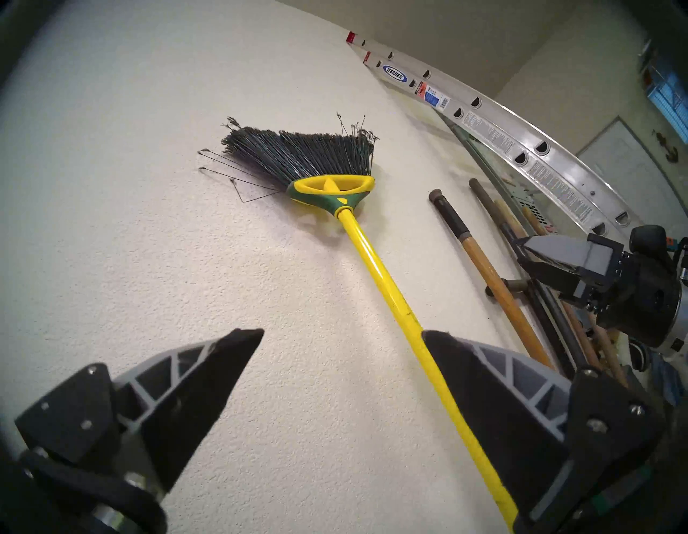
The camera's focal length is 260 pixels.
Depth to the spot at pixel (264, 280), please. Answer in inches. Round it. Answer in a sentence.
The depth is 15 inches.
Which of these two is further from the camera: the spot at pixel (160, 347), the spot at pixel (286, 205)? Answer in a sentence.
The spot at pixel (286, 205) is deeper.
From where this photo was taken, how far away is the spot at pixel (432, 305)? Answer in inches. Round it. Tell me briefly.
About 21 inches.
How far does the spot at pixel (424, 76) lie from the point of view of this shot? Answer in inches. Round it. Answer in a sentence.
Its depth is about 40 inches.
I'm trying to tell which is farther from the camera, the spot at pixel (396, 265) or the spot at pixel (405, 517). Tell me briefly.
The spot at pixel (396, 265), by depth.
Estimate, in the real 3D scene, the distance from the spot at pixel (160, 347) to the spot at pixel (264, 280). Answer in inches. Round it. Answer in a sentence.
I get 6 inches.
